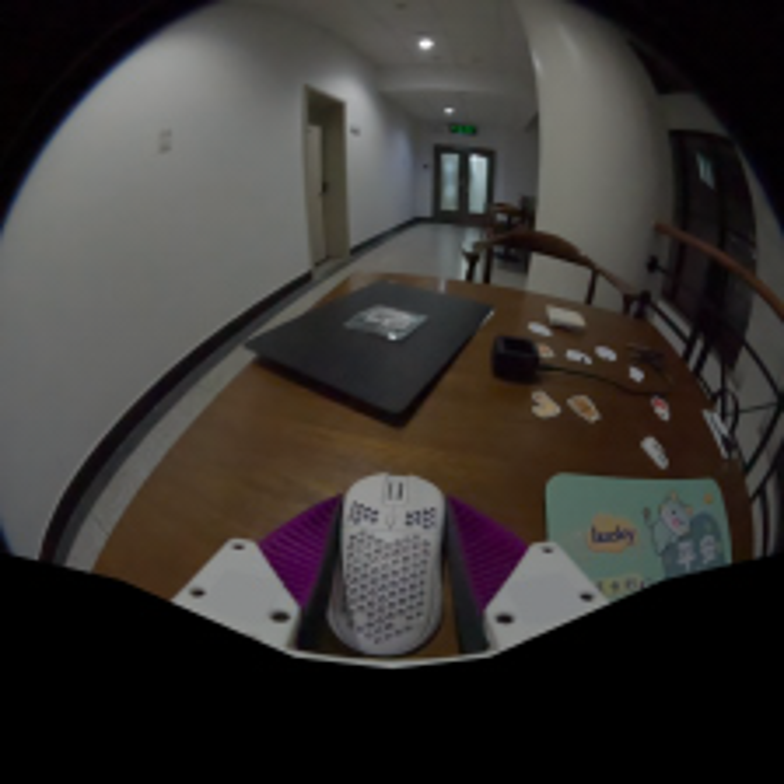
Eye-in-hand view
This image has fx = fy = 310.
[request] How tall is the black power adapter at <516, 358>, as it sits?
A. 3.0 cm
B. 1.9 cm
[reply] A
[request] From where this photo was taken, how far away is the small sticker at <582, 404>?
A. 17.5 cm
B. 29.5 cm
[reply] B
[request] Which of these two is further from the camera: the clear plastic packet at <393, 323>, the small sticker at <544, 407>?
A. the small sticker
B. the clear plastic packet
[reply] B
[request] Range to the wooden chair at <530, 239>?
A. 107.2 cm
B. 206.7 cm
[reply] A
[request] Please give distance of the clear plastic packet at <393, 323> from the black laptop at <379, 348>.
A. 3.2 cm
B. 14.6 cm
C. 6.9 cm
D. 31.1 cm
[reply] C
